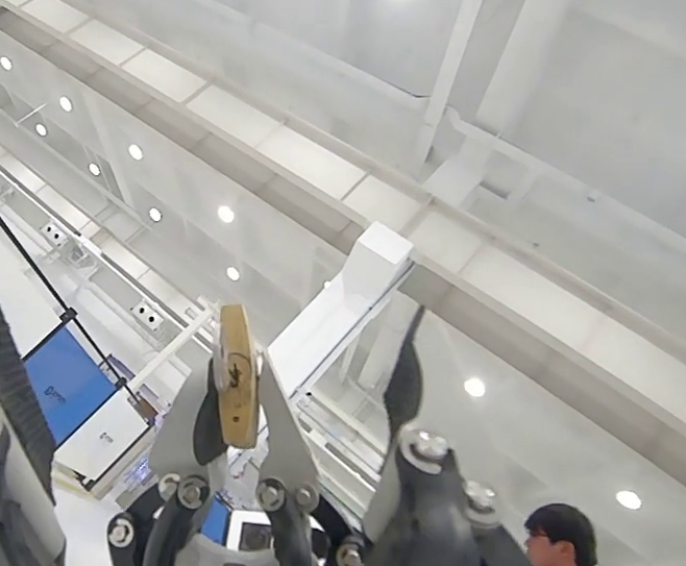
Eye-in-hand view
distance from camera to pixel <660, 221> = 4.52 meters
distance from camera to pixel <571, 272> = 5.30 meters
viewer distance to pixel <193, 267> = 7.34 meters
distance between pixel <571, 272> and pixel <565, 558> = 4.31 meters
